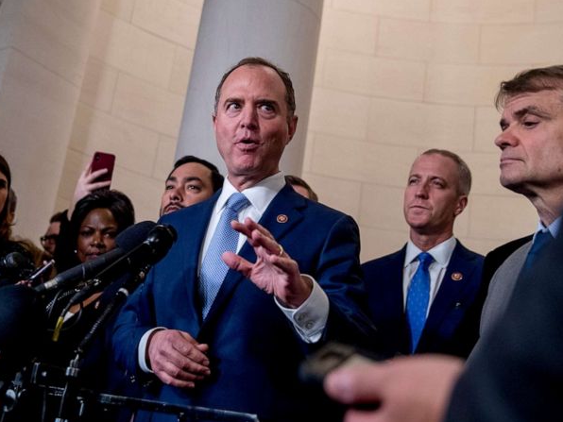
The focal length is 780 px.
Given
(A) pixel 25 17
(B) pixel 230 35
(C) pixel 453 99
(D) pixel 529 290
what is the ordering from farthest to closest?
(C) pixel 453 99, (A) pixel 25 17, (B) pixel 230 35, (D) pixel 529 290

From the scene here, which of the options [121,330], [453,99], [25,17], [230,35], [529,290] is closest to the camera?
[529,290]

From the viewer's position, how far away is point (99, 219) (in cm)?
367

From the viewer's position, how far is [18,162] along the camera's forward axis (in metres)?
5.79

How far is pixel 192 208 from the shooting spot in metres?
2.48

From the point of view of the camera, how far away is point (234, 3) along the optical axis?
16.0ft

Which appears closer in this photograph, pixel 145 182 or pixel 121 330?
pixel 121 330

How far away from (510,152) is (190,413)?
1.46 m

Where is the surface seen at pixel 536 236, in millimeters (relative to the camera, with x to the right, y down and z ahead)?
(775, 77, 2457)

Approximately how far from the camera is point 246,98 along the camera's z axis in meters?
2.43

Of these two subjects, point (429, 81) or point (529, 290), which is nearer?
point (529, 290)

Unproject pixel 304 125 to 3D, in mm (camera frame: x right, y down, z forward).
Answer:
(146, -553, 5019)

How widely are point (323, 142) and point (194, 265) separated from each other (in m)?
5.33

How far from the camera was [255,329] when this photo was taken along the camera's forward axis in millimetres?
2070

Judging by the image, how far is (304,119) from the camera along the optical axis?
5.03 metres

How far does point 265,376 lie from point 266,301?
21 cm

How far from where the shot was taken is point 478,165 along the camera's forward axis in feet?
23.7

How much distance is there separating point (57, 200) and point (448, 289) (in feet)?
12.9

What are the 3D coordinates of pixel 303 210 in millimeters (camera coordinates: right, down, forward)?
(64, -3, 2321)

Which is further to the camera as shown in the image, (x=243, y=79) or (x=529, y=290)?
(x=243, y=79)

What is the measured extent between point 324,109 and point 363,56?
2.28 feet

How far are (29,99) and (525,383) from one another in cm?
591

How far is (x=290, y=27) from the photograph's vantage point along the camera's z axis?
16.1ft
